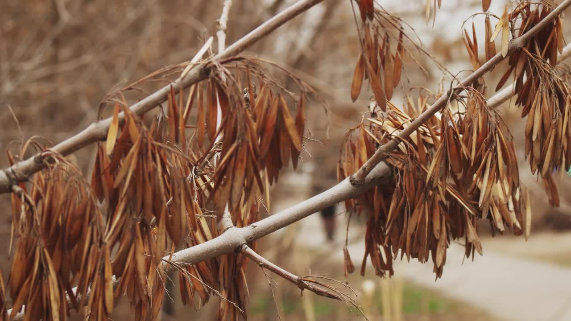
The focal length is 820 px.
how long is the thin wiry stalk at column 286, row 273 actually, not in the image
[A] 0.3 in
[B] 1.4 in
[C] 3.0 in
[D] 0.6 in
[C] 3.0 in
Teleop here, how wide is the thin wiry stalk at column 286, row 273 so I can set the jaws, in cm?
0.5 cm
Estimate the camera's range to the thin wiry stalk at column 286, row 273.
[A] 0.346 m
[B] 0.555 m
[B] 0.555 m
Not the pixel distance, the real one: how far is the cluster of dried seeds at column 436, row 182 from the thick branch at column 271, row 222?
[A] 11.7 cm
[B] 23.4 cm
[A] 11.7 cm
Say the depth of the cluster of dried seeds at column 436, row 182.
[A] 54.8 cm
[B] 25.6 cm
[A] 54.8 cm
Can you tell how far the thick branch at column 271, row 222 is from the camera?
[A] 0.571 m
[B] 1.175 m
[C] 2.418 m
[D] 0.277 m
[A] 0.571 m
